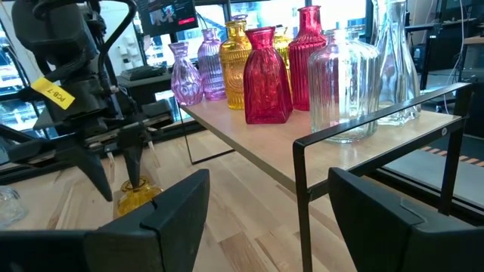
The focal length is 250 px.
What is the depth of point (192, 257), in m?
0.086
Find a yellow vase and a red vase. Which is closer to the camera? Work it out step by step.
Yellow vase: at (236, 47), depth ~ 35.7 cm
Red vase: at (268, 102), depth ~ 29.5 cm
Depths: 29.5 < 35.7
Closer to the camera: red vase
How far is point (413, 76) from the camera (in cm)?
23.7
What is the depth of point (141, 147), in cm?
33.9
